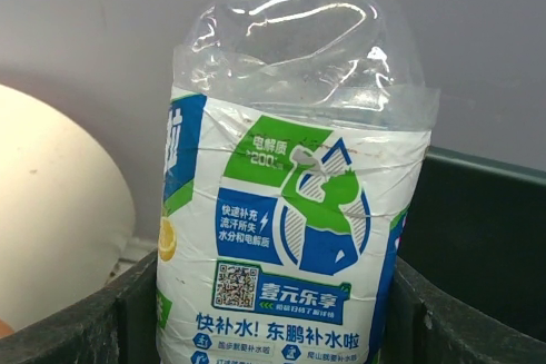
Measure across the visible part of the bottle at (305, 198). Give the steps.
Physical span ≈ 5.7 cm
Endpoints: (163, 188), (407, 206)
Apparent span = √((407 − 163)² + (206 − 188)²) = 245 px
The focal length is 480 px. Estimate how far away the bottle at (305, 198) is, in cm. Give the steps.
Depth = focal length × physical span / apparent span = 480 × 5.7 / 245 = 11.2 cm
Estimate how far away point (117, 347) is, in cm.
9.8
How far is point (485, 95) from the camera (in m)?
0.370
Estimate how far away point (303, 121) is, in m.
0.104
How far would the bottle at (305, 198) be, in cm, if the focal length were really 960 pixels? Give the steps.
Depth = focal length × physical span / apparent span = 960 × 5.7 / 245 = 22.3 cm
